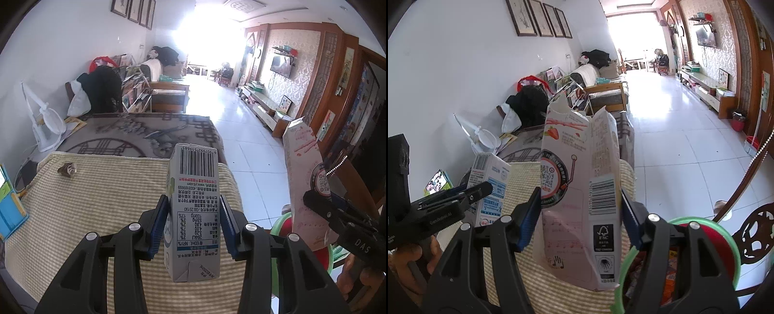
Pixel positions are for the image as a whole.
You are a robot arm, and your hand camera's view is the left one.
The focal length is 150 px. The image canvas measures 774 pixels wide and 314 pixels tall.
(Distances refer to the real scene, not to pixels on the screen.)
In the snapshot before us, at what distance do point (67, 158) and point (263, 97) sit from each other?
11.492ft

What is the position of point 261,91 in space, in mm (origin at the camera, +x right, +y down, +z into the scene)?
(1705, -1772, 3119)

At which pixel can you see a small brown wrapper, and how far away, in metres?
(67,169), 0.344 metres

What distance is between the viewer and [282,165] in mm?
1773

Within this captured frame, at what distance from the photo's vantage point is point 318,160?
11.8 centimetres

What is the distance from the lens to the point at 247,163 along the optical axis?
1.698 metres

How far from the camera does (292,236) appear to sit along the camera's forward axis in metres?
0.064

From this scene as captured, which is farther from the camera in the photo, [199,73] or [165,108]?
[199,73]

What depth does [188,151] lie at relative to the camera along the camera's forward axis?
0.118 metres

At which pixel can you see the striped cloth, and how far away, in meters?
[97,198], 0.334 meters

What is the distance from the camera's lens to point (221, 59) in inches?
168.63

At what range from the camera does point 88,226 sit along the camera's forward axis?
271 mm

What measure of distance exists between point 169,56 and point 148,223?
363.0cm

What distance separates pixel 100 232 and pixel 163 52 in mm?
3583

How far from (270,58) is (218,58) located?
2.291m

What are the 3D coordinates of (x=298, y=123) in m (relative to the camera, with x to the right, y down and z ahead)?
(0.127, -0.048, 0.143)

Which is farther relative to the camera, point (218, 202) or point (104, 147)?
point (104, 147)

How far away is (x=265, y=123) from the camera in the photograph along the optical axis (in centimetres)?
257.3
